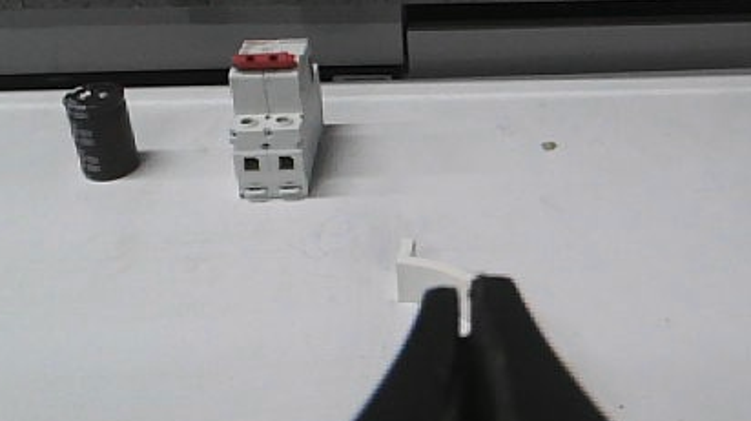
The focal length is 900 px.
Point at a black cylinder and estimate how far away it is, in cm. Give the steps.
Position in the image: (95, 108)
Opposite edges: (90, 84), (114, 179)
Span in the image = sqrt((114 - 90)^2 + (179 - 84)^2) = 98 px
Actual span: about 5.3 cm
Distance = focal length * actual span / span in the image = 900 * 5.3 / 98 = 48.7 cm
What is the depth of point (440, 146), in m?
0.51
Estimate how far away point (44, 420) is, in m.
0.34
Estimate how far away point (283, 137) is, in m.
0.45
